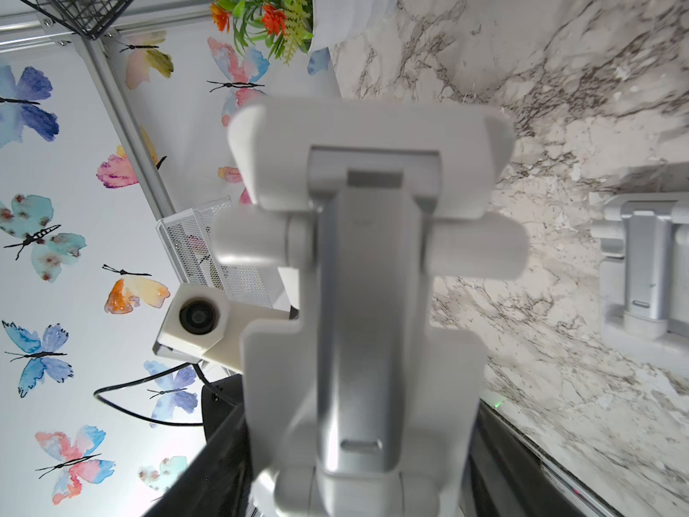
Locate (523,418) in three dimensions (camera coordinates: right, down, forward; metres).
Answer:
(0.250, 0.208, 0.398)

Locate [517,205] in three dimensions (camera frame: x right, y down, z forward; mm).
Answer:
(174, -49, 286)

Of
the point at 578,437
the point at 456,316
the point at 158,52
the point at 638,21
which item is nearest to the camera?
the point at 638,21

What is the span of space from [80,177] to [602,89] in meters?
0.729

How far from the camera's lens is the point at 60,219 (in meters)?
0.530

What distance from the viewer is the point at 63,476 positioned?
1.939 ft

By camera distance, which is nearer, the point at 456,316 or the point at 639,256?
the point at 639,256

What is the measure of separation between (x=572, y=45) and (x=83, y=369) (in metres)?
0.844

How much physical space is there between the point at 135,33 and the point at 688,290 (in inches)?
30.21

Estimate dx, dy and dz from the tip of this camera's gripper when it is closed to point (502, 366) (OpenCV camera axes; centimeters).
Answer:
(21.8, 9.0, 30.4)

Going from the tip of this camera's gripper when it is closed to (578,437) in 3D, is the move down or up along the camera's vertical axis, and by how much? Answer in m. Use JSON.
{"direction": "down", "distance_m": 0.137}

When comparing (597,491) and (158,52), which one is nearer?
(597,491)

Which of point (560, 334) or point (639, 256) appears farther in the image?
point (560, 334)

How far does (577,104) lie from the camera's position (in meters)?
0.208

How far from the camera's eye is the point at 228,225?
0.062 metres

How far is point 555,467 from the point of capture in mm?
368

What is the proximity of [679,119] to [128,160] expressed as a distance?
28.06 inches

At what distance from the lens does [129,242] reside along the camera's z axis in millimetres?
570

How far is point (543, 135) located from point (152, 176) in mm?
584

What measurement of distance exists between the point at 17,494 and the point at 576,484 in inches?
37.21

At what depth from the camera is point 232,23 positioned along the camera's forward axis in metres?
0.330

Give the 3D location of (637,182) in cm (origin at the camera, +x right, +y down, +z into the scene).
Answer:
(20.0, -4.8, 19.1)

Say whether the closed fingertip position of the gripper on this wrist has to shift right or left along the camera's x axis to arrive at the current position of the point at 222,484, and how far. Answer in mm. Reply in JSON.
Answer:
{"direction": "left", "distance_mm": 34}

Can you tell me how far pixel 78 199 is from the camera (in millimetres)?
533

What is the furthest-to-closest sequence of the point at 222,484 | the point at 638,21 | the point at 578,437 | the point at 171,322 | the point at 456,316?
the point at 456,316, the point at 578,437, the point at 638,21, the point at 171,322, the point at 222,484

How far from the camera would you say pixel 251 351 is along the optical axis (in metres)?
0.071

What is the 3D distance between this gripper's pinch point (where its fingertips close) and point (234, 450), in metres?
0.036
